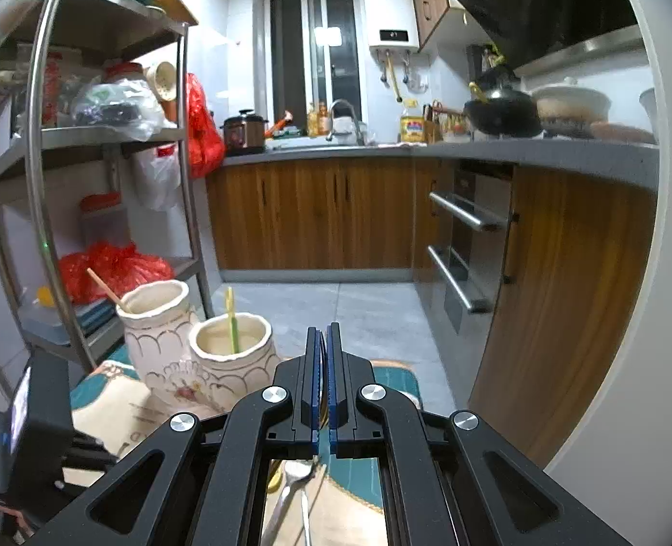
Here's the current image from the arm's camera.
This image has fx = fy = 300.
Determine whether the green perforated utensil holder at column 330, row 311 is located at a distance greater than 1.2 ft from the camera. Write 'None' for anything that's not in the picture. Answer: None
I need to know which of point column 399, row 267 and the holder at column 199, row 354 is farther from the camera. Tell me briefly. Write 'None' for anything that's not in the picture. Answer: Point column 399, row 267 is deeper.
